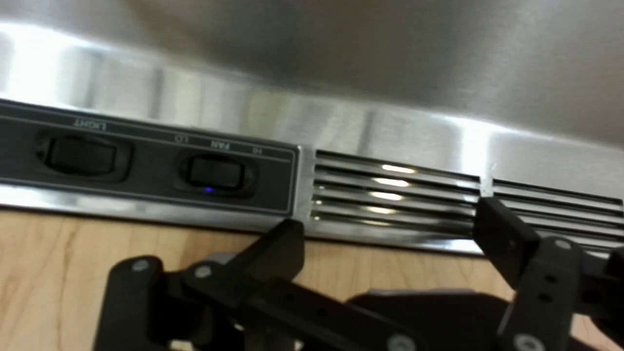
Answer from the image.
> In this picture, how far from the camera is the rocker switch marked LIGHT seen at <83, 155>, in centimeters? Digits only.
12.8
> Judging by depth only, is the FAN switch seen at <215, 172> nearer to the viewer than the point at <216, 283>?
no
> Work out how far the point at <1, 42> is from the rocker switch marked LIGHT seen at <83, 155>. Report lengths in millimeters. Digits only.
51
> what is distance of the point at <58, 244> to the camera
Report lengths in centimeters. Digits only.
12.5
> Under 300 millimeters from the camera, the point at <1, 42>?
yes
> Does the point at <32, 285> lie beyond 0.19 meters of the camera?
no
